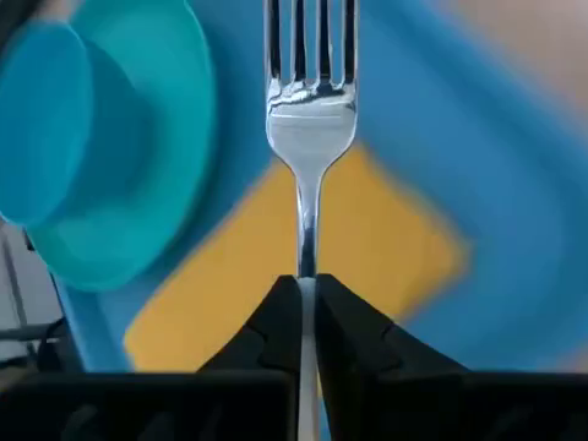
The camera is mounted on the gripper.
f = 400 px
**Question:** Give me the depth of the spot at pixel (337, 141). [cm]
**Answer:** 10.6

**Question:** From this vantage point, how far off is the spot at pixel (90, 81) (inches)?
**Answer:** 9.4

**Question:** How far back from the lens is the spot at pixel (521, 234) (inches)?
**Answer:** 7.4

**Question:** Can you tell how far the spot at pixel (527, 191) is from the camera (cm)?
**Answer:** 18.8

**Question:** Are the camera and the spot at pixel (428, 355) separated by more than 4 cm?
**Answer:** Yes.

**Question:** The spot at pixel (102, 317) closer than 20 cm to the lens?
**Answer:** No.

